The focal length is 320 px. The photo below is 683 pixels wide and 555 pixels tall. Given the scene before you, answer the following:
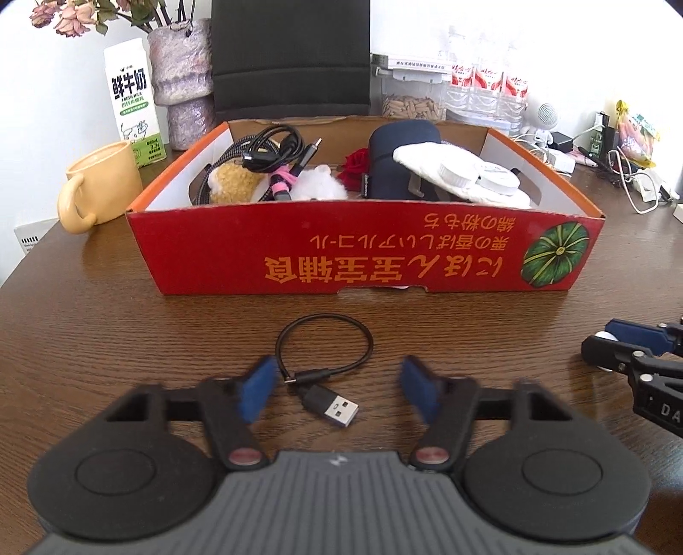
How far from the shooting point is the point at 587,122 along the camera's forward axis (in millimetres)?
503

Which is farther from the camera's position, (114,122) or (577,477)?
(114,122)

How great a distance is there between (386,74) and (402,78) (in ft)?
0.081

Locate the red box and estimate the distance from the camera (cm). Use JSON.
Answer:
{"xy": [363, 261], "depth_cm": 18.9}

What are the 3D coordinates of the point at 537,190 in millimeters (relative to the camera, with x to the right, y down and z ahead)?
(185, -89, 248)

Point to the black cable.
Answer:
[325,363]

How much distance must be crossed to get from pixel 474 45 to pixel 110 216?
0.647 meters

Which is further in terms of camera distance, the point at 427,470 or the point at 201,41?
the point at 201,41

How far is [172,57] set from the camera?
362mm

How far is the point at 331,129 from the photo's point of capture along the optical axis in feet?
1.112

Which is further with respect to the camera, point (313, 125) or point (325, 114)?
point (325, 114)

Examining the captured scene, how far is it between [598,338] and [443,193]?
150 mm

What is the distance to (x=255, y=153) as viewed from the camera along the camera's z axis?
0.683 feet

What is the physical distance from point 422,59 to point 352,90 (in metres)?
0.122

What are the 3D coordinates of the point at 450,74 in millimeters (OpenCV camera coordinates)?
(171, -324, 392)

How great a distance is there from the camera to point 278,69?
1.347 ft

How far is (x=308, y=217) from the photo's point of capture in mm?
167

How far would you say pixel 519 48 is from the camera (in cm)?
40.8

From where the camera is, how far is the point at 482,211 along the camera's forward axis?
164 mm
